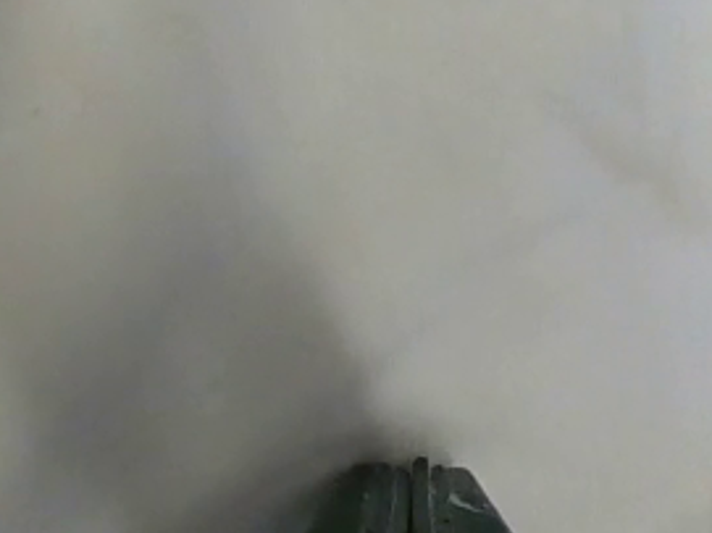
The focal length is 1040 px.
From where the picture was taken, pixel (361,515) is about 12 cm away.
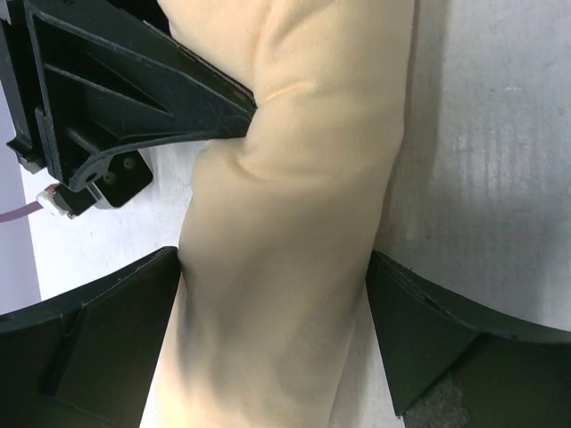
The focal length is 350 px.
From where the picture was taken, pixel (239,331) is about 13 cm away.
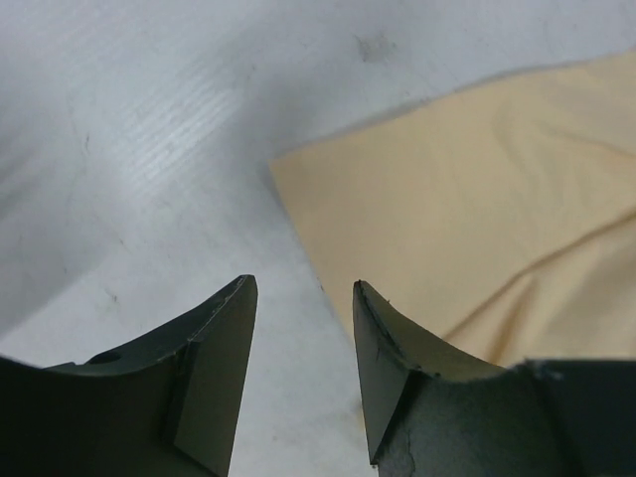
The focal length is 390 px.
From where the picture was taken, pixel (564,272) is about 25 cm away.
